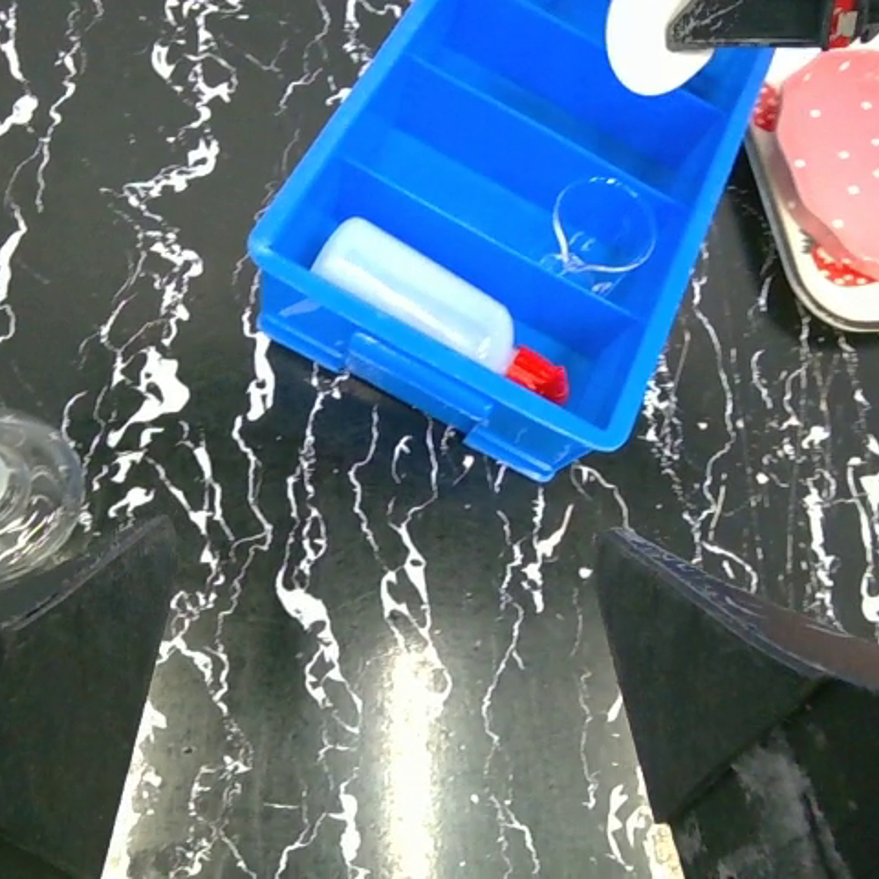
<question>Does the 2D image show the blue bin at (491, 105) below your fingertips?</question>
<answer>No.</answer>
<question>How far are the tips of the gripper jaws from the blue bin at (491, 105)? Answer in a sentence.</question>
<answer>Distance from the claw tips to the blue bin at (491, 105) is estimated at 340 millimeters.</answer>
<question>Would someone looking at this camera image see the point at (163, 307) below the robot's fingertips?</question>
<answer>No.</answer>
